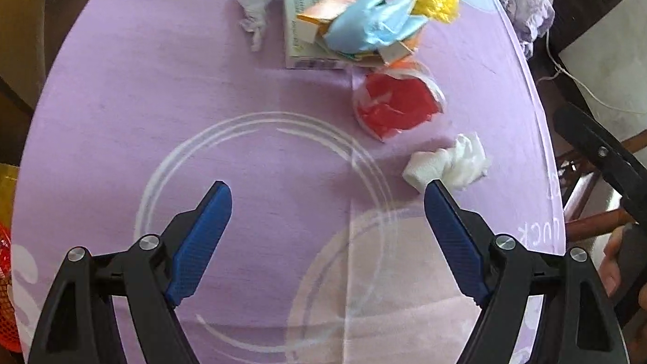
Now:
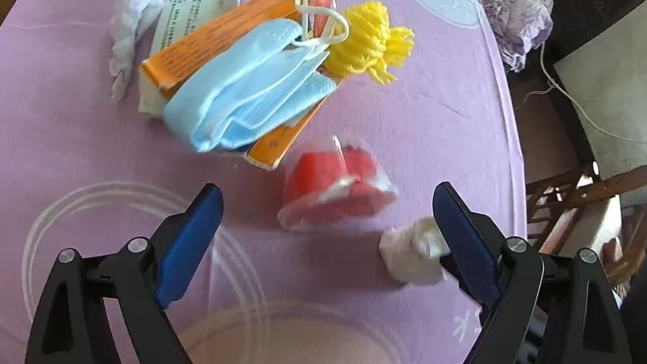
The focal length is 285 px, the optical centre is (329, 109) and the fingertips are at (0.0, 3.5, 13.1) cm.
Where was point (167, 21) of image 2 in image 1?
out of view
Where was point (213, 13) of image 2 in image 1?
out of view
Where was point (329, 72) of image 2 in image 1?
[416, 13]
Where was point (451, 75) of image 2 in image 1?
[484, 45]
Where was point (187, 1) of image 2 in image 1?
out of view
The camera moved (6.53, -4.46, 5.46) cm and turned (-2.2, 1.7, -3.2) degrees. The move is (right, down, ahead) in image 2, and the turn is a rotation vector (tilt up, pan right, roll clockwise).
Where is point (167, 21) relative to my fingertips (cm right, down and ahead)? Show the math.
Same point in image 1: out of view, so can't triangulate
Estimated depth ≈ 13.6 cm
Right of the camera ≈ -9.1 cm
Down from the camera ≈ -5.0 cm
Offset = (right, down, depth) − fingertips = (-9.1, -5.0, 13.6) − (0.0, 3.5, 13.1) = (-9.1, -8.5, 0.5) cm
Is that point where the fingertips would close? no
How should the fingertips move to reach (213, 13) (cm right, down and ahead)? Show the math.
Same point in image 1: out of view, so can't triangulate
Estimated depth ≈ 14.7 cm
Right of the camera ≈ -6.6 cm
Down from the camera ≈ -5.5 cm
Offset = (right, down, depth) − fingertips = (-6.6, -5.5, 14.7) − (0.0, 3.5, 13.1) = (-6.6, -9.0, 1.6) cm
Is that point where the fingertips would close? no
